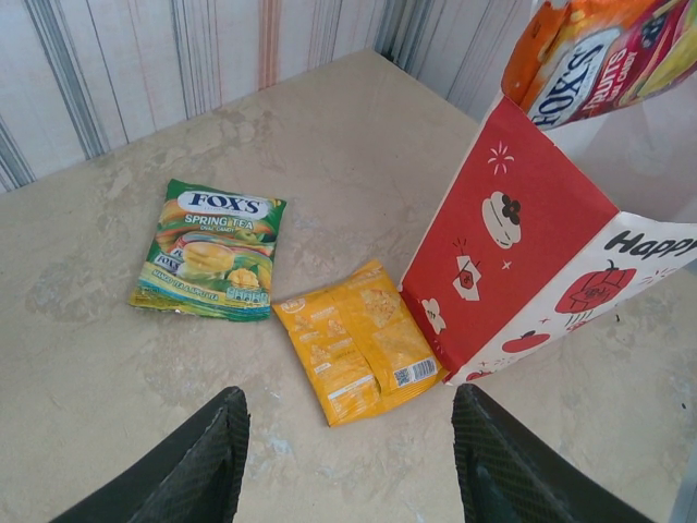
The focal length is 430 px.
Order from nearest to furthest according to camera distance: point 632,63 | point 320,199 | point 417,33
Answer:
point 632,63, point 320,199, point 417,33

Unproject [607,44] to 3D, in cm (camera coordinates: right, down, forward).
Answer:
(14.0, -11.4, 22.4)

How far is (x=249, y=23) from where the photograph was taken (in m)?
0.550

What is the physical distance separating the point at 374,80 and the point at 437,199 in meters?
0.273

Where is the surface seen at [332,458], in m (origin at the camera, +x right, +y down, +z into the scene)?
(-0.010, 0.175, 0.371)

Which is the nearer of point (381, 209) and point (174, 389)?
point (174, 389)

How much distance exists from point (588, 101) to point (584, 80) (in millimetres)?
25

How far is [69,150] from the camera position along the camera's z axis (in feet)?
1.580

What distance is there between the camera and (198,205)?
1.523 feet

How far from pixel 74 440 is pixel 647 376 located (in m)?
0.586

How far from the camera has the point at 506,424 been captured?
74 millimetres

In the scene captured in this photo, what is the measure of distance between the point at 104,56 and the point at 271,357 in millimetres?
361

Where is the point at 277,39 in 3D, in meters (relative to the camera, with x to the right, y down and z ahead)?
(-0.096, -0.314, 0.605)

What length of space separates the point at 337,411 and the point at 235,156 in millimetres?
349

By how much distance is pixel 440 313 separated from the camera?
404 millimetres

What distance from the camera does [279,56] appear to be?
628mm

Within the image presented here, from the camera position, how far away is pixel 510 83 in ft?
0.840

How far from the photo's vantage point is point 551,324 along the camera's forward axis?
1.063ft

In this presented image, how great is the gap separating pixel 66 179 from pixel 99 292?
0.533 feet

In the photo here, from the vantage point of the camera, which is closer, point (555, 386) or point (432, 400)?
point (432, 400)

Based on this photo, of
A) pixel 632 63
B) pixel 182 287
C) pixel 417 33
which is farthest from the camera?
pixel 417 33

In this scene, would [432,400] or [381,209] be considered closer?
[432,400]

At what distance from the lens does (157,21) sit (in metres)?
0.459
